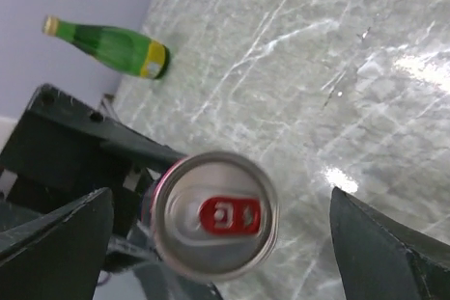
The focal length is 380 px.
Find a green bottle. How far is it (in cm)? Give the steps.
Pixel: (127, 51)
Edges: (45, 24), (167, 64)
Size in pixels = sqrt((167 - 45)^2 + (64 - 24)^2) = 128 px
Actual size ≈ 18.3 cm
Depth = focal length * actual size / size in pixels = 380 * 18.3 / 128 = 54.3 cm
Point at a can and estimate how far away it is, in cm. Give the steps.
Pixel: (213, 203)
Edges: (214, 151), (214, 281)
Size in pixels = 281 - 151 = 130 px
Actual size ≈ 5.1 cm
Depth = focal length * actual size / size in pixels = 380 * 5.1 / 130 = 14.9 cm
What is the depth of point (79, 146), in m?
0.260
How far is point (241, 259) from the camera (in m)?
0.150
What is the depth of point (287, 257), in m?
0.361
